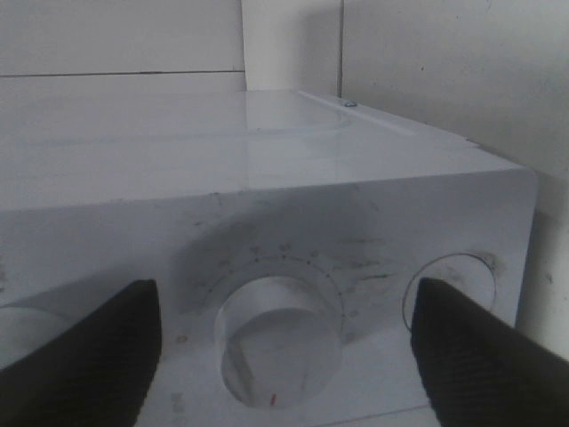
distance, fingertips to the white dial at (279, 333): 0.9 centimetres
